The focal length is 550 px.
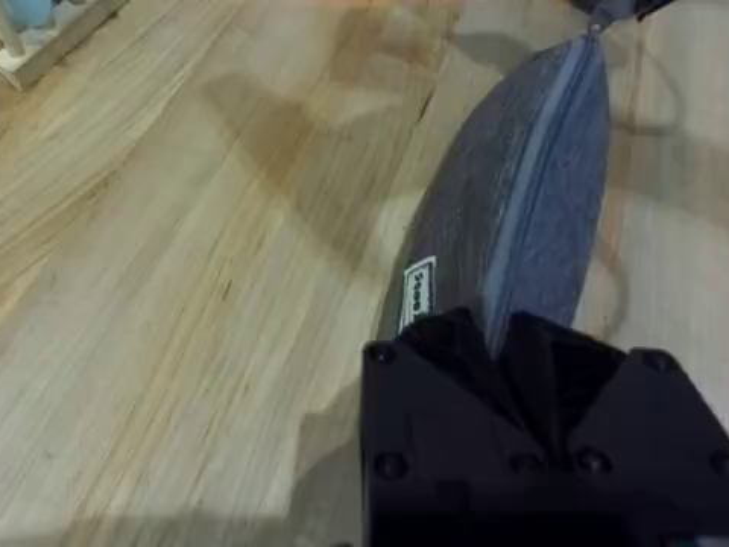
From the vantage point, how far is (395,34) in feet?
1.239

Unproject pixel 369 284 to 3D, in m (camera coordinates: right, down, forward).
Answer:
(0.003, 0.006, 0.283)

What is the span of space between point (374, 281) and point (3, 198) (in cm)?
18.8

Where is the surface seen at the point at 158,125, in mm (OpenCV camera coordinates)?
(-115, -82, 306)

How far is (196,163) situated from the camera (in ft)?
0.981

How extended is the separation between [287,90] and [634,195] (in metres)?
0.222

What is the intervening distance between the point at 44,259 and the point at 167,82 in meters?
0.128

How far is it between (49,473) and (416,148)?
0.249m

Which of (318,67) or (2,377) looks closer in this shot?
(2,377)

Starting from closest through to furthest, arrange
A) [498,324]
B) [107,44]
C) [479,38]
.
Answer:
[498,324] → [107,44] → [479,38]

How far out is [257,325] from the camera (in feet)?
0.858

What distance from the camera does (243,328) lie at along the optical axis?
0.259m

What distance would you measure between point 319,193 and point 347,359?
0.096 meters

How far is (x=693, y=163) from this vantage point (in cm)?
37.1

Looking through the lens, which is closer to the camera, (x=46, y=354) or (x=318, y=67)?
(x=46, y=354)

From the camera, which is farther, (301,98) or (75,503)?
(301,98)

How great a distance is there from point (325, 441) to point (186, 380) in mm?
68

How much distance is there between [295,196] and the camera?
30.1cm

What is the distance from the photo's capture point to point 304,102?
0.334 metres

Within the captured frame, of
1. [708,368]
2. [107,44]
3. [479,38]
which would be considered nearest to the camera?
[708,368]

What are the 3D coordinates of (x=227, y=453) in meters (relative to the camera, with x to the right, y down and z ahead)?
(-0.058, 0.076, 0.232)

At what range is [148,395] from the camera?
23.7 centimetres

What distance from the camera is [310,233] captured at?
0.291 metres
